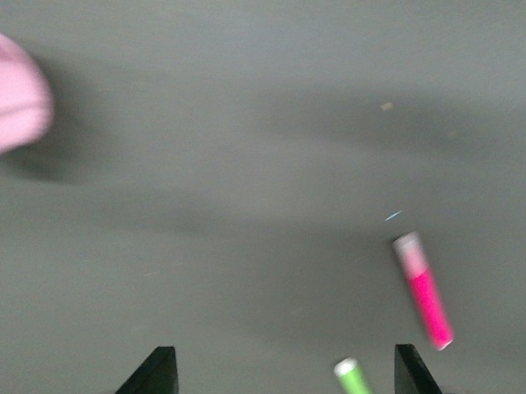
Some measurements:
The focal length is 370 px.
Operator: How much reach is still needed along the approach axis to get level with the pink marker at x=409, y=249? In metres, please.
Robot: About 0.163 metres
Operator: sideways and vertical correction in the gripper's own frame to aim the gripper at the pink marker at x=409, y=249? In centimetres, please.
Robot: Right: 9.6 centimetres, then up: 3.0 centimetres
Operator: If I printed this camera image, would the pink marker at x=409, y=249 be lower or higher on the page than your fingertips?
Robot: Higher
